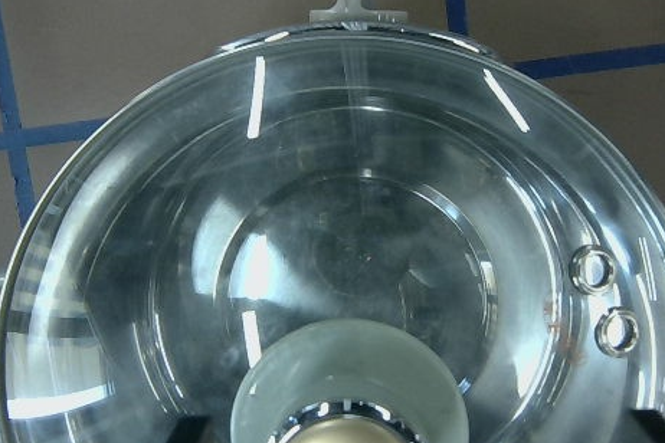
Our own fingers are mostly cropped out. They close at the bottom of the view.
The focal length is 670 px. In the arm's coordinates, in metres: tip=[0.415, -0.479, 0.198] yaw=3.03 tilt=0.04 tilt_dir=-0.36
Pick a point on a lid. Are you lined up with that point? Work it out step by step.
Lid: pixel (547, 252)
Where the gripper would land: (410, 385)
Error right in the picture ≈ 0.054 m
Error up in the picture ≈ 0.023 m
Picture right, in the arm's axes = (cos(yaw), sin(yaw)) = (cos(3.03), sin(3.03)) = (-0.994, 0.111)
Picture up, in the arm's axes = (-sin(yaw), cos(yaw)) = (-0.111, -0.994)
Move = error right × picture right + error up × picture up = 0.054 × (-0.994, 0.111) + 0.023 × (-0.111, -0.994) = (-0.056, -0.017) m
Target = tip + move = (0.415, -0.479) + (-0.056, -0.017) = (0.359, -0.496) m
Length of the move = √((-0.056)² + (-0.017)²) = 0.059 m
Lined up (within 0.02 m)? 0.059 ≥ 0.02, so no
